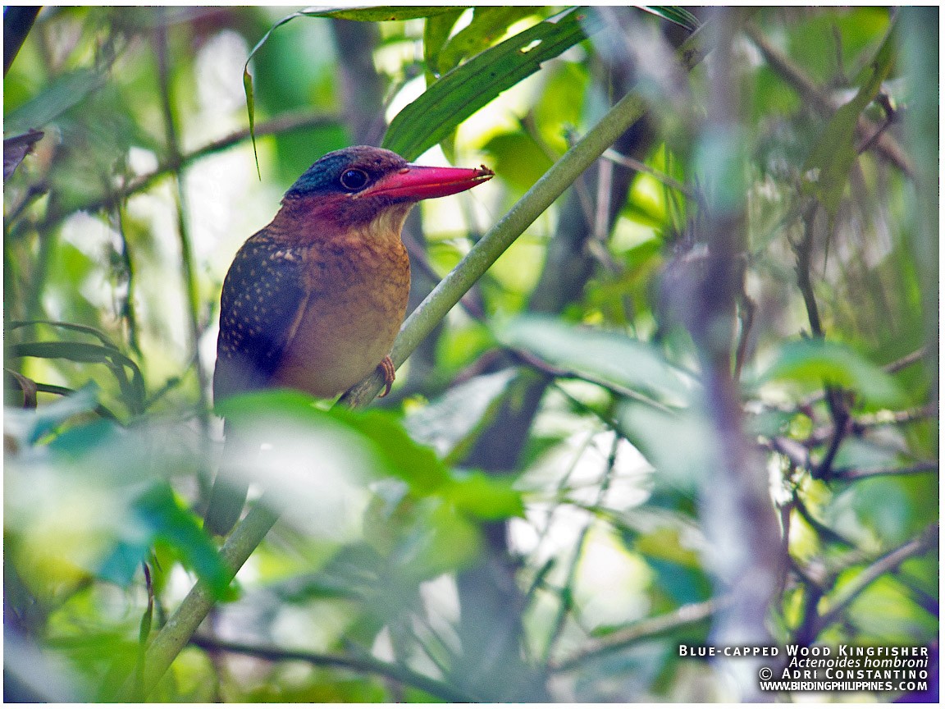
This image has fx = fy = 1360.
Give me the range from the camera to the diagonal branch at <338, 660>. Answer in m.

Approximately 0.741 metres.

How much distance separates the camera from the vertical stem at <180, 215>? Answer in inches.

Approximately 31.7 inches.

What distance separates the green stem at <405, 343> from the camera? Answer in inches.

Approximately 22.9 inches.

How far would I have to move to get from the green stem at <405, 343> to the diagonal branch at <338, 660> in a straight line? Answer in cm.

Approximately 23.9 centimetres.

